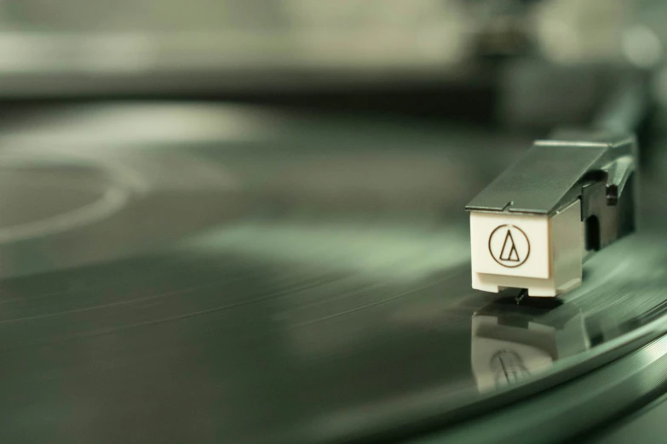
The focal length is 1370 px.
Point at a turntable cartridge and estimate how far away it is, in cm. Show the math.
Pixel: (553, 213)
Edge pixels: (473, 286), (633, 136)
Size in pixels = √((633 - 473)² + (286 - 136)²) = 219 px
Actual size ≈ 3.3 cm
Distance = focal length × actual size / size in pixels = 1370 × 3.3 / 219 = 20.6 cm
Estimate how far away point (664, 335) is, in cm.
19.6
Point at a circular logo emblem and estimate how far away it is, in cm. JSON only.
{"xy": [508, 246], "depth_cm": 19.6}
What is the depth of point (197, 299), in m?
0.221
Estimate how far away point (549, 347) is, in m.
0.187
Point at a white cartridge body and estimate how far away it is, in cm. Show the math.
Pixel: (527, 251)
Edge pixels: (471, 252), (583, 250)
Size in pixels = √((583 - 471)² + (252 - 250)²) = 112 px
Actual size ≈ 1.6 cm
Distance = focal length × actual size / size in pixels = 1370 × 1.6 / 112 = 19.6 cm
